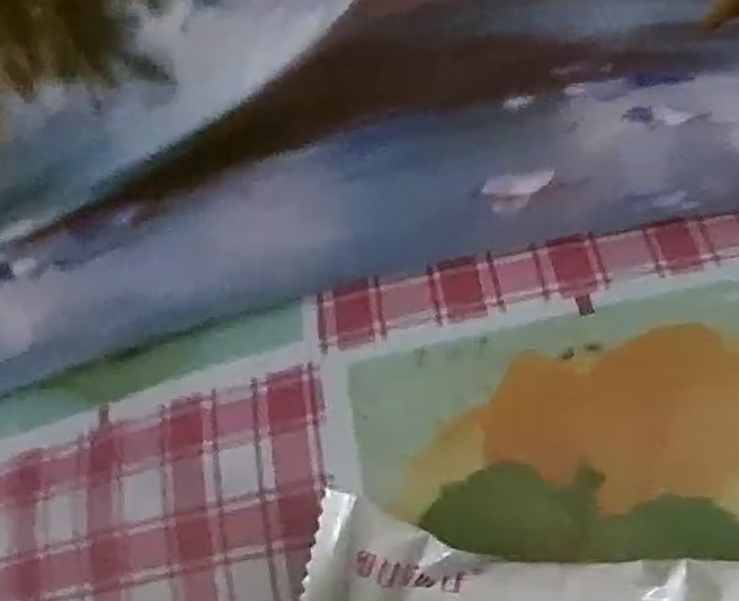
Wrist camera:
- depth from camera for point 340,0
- 119 millimeters
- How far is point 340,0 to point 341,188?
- 42 millimeters
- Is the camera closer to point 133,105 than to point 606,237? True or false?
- true
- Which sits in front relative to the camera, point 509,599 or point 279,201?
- point 509,599
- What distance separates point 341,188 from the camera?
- 148 millimeters
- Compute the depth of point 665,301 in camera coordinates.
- 146 millimeters
